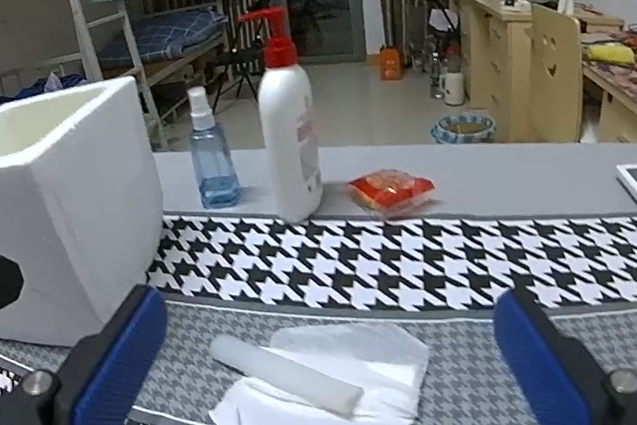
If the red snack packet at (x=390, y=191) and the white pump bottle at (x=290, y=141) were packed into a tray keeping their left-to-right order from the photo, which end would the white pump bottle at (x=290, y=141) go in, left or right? left
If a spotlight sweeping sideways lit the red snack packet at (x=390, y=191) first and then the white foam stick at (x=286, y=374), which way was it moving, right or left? left
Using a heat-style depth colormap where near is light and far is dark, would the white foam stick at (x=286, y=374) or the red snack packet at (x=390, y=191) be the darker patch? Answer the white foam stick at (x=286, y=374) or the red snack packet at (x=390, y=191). the red snack packet
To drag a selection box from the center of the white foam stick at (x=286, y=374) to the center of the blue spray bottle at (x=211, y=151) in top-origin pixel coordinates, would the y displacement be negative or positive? negative
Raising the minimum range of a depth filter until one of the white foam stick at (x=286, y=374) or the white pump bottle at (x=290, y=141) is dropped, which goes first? the white foam stick
